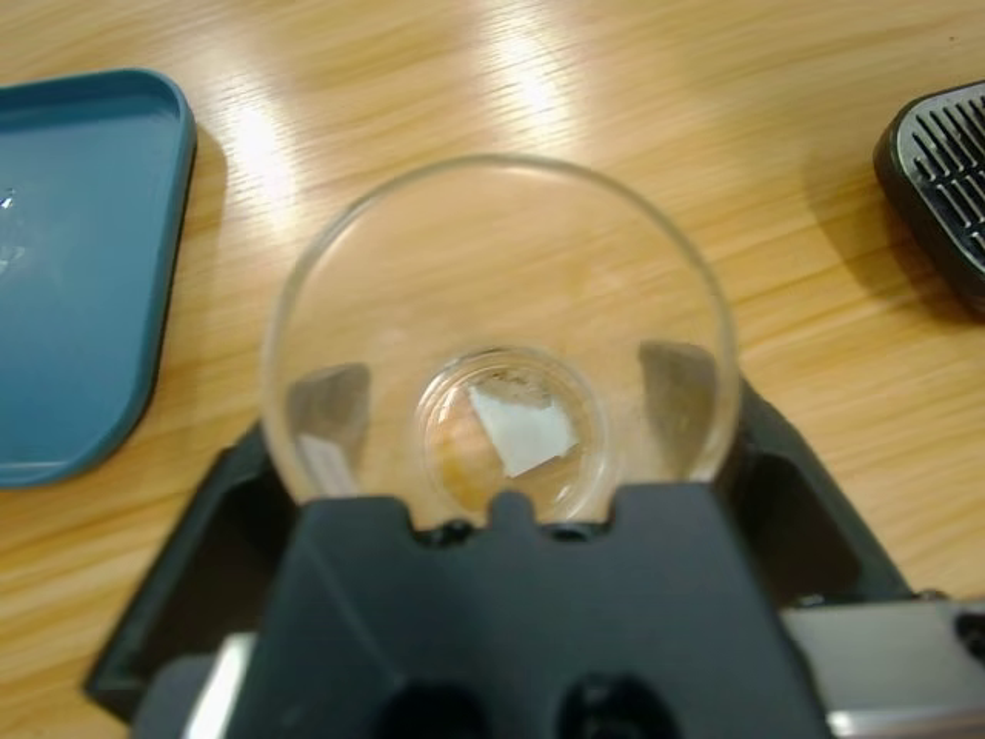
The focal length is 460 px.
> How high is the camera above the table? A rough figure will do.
15 cm.
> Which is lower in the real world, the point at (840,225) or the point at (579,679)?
The point at (840,225).
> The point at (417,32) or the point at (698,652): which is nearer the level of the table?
The point at (417,32).
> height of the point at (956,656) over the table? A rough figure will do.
10 cm.
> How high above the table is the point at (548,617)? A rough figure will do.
10 cm.
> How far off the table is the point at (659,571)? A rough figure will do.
9 cm.
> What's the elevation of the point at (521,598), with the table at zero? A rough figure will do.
10 cm.
